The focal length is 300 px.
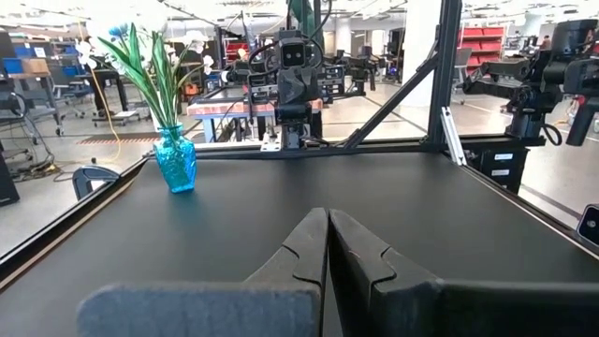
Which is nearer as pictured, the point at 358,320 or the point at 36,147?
the point at 358,320

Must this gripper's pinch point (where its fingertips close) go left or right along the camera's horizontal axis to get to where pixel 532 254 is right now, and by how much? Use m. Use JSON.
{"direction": "right", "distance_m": 0.275}

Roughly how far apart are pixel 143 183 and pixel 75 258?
257 millimetres

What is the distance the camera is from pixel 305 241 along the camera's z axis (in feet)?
0.253

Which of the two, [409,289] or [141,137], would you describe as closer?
[409,289]

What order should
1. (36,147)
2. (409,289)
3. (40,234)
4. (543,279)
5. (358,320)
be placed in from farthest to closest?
(36,147)
(40,234)
(543,279)
(358,320)
(409,289)

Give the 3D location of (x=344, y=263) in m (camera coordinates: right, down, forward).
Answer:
(0.011, 0.024, 0.079)

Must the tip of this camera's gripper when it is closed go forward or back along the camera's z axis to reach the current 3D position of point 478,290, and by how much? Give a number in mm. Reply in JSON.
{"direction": "back", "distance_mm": 73}

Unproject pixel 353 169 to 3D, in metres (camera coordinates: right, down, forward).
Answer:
(0.113, -0.003, 0.663)

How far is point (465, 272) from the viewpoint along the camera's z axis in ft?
1.131

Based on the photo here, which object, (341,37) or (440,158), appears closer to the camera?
(440,158)

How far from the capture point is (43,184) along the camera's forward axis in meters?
2.927

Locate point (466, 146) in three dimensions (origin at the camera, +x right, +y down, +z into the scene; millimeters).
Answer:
(428, -64, 782)

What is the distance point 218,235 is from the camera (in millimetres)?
445

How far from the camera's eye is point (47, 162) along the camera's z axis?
3.333m

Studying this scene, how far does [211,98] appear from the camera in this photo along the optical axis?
76.23 inches

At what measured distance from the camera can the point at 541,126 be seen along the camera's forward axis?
761 mm

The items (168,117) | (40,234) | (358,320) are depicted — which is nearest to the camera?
(358,320)

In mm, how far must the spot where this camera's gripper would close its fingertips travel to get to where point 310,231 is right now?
27

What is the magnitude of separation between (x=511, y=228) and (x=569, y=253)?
67 mm

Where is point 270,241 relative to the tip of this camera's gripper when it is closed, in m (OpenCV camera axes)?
(-0.054, 0.079, 0.313)

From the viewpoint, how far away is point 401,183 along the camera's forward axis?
23.11 inches

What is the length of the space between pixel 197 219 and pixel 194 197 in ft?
0.283

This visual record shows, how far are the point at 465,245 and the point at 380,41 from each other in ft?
15.100

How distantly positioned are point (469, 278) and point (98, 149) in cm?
449.0

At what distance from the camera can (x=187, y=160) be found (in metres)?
0.584
